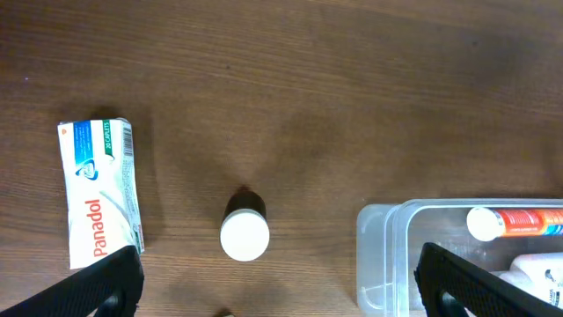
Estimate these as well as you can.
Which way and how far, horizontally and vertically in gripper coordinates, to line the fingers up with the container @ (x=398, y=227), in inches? right: 3.4 inches, down: 2.6 inches
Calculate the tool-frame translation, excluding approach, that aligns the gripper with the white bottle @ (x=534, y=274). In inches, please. right: 10.2 inches, down: 6.4 inches
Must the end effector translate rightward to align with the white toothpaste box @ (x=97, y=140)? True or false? false
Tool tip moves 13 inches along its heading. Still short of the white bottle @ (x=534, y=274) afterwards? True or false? false
